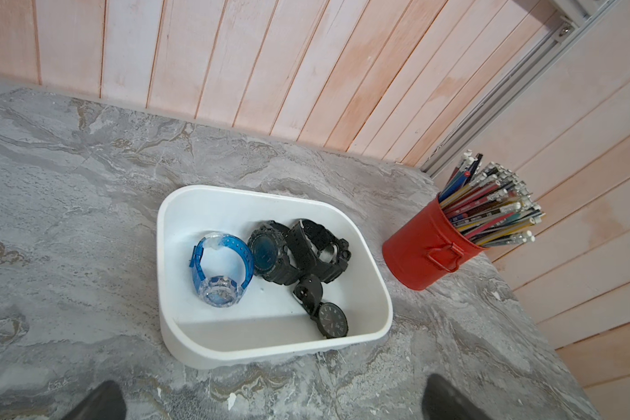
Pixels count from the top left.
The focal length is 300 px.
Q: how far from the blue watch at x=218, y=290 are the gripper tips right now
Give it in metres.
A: approximately 0.198 meters
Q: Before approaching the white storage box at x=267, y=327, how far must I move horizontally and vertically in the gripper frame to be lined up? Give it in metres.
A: left 0.006 meters / down 0.150 meters
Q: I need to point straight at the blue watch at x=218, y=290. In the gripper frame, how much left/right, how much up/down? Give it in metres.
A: left 0.051 meters / down 0.098 meters
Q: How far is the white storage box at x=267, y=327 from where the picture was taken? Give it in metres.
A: approximately 0.315 meters
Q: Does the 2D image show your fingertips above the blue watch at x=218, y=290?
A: no
